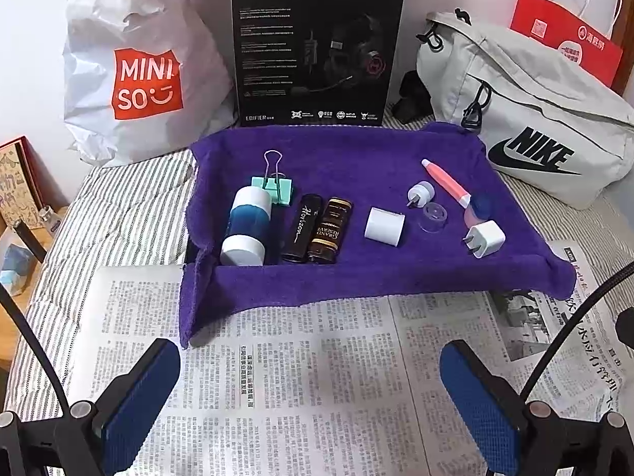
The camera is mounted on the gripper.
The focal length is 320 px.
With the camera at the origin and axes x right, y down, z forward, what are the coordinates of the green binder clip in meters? (-0.034, -0.064, 0.312)
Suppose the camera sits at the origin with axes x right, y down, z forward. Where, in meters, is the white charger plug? (0.168, -0.012, 0.265)
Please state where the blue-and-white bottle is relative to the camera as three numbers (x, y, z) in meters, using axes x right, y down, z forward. (-0.051, -0.023, 0.255)
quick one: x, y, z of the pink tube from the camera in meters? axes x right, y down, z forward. (0.160, -0.077, 0.338)
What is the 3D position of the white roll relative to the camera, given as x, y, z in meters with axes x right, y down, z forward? (0.066, -0.022, 0.271)
